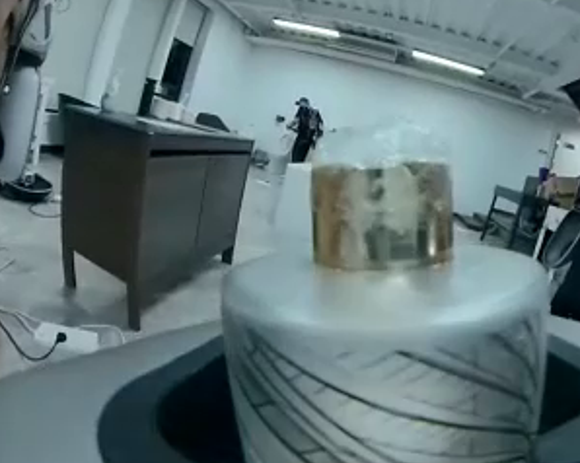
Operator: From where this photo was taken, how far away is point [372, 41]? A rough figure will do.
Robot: 4.1 metres
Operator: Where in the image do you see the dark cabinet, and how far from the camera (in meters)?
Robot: [152, 199], 1.1 metres
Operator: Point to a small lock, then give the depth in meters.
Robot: There isn't a small lock in this view.
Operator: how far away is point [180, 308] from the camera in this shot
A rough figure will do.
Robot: 1.4 metres
